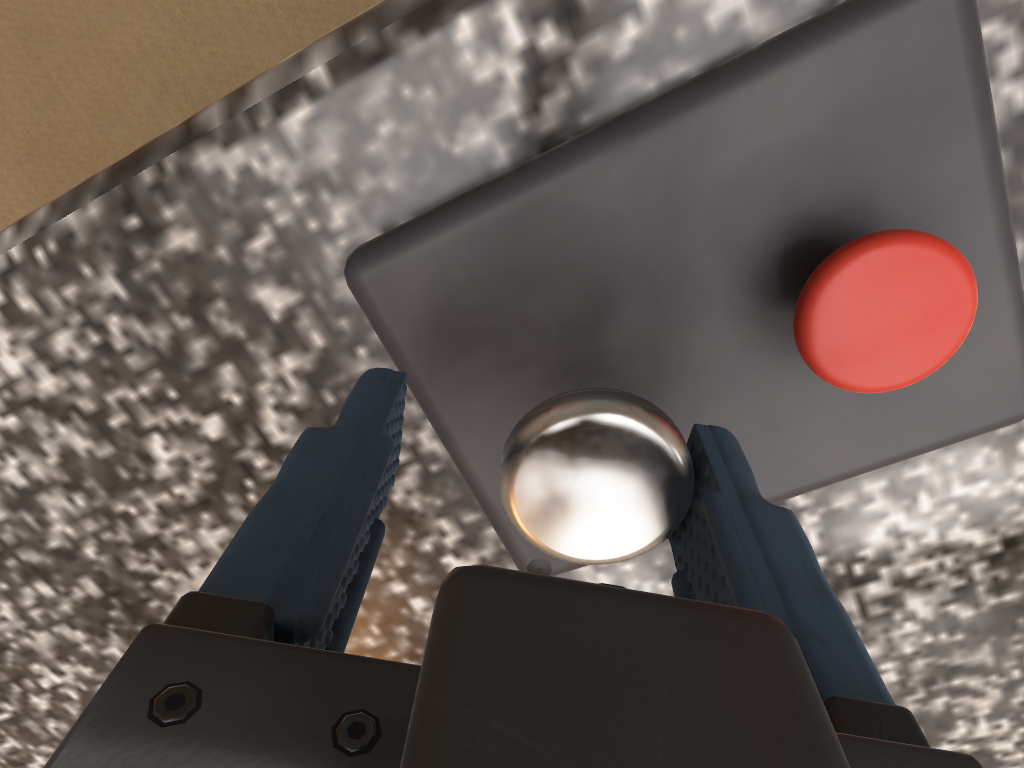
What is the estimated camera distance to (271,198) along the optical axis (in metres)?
0.19

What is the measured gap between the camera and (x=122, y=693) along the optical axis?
6.1 centimetres

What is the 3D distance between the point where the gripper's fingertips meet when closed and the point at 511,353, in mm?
35

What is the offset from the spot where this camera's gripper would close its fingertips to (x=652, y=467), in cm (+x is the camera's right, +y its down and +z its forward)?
(2.3, 0.3, -2.2)

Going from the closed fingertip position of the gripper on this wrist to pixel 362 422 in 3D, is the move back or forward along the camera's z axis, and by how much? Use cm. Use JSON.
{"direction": "back", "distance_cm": 3.0}

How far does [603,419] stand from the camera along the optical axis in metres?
0.13

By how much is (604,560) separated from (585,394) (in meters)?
0.04

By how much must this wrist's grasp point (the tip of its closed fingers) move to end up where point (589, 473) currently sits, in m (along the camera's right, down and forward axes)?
(0.010, 0.004, -0.020)

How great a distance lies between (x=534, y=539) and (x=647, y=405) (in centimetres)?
4.1

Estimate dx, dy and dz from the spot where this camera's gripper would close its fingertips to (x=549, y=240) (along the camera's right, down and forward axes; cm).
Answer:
(0.3, -5.3, 1.1)

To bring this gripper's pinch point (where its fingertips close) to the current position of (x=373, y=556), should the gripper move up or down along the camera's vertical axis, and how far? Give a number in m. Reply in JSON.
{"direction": "down", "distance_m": 0.020}

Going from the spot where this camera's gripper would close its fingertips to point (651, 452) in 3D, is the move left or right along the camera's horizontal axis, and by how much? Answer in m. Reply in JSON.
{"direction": "right", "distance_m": 0.022}

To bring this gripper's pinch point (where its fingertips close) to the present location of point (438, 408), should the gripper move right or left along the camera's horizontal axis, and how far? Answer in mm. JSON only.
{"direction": "left", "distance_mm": 30}

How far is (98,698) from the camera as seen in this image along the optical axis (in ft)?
0.20

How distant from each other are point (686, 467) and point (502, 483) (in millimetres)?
40

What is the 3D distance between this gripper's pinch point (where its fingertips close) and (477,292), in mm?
47

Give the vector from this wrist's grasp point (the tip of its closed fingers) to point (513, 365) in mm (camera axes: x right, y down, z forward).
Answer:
(-7, -21, 27)

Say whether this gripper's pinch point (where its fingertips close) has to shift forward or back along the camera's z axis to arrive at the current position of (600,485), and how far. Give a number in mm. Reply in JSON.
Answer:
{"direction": "back", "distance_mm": 19}

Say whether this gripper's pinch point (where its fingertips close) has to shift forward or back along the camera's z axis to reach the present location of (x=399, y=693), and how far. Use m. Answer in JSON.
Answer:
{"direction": "back", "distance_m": 0.091}

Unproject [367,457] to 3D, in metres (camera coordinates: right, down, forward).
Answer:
(-0.027, 0.014, 0.118)
